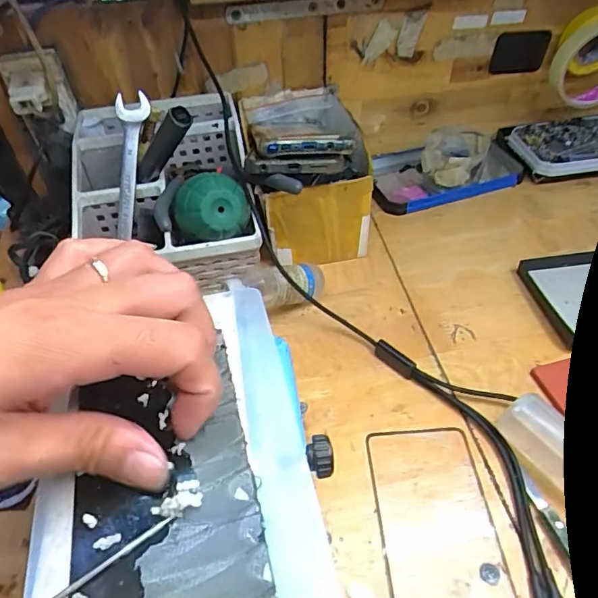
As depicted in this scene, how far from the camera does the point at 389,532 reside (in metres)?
0.306

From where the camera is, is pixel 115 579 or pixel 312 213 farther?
pixel 312 213

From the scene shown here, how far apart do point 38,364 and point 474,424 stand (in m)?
0.290

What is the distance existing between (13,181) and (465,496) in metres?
0.541

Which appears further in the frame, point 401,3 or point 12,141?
point 12,141

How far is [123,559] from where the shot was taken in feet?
0.576

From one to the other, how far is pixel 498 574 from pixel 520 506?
0.153ft

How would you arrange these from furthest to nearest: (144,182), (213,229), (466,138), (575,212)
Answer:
(466,138)
(575,212)
(144,182)
(213,229)

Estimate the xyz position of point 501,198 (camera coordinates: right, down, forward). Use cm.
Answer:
(21.4, -10.7, 51.6)

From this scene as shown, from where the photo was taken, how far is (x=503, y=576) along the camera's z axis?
283 millimetres

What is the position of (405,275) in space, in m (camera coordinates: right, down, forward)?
(0.100, -0.022, 0.458)

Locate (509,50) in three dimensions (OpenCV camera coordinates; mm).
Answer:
(213, -251, 494)

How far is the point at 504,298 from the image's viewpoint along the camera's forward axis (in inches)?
16.80

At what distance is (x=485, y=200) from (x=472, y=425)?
0.264 metres

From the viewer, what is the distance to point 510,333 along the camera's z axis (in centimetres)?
40.2

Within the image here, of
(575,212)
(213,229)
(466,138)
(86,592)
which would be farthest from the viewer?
(466,138)

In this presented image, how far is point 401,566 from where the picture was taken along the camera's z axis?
29.1 cm

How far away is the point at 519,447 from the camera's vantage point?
0.326 m

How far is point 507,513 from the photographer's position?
1.015 ft

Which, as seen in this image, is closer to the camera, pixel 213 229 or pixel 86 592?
pixel 86 592

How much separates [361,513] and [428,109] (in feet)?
1.419

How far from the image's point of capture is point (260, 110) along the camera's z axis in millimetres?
521

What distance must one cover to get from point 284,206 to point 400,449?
0.706 feet
